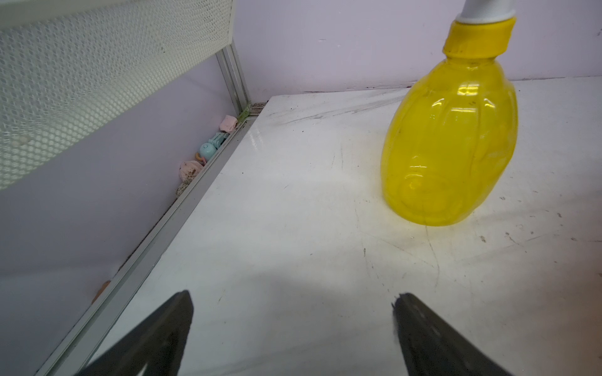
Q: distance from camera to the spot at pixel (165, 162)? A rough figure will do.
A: 13 in
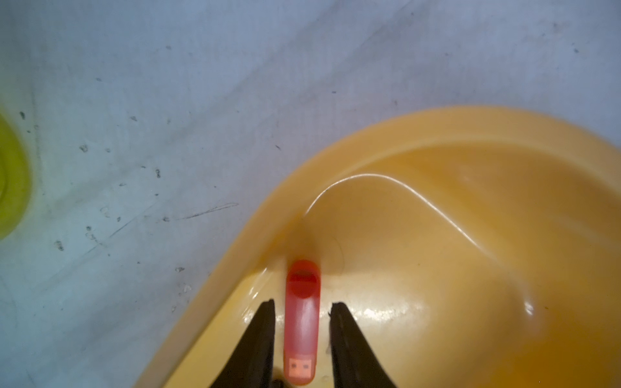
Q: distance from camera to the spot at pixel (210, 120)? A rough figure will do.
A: 4 in
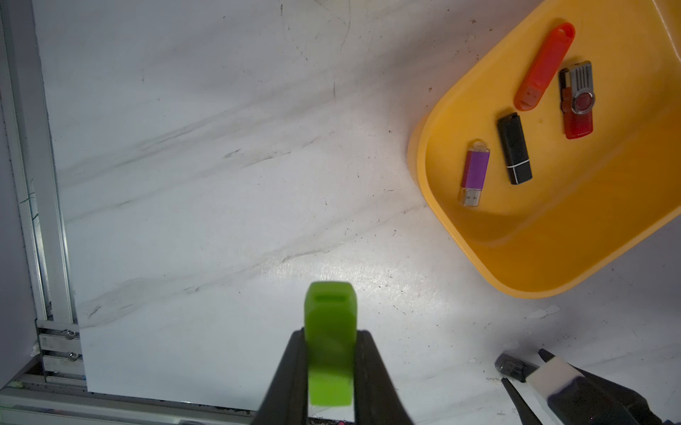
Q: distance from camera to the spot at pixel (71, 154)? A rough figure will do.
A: 9 in
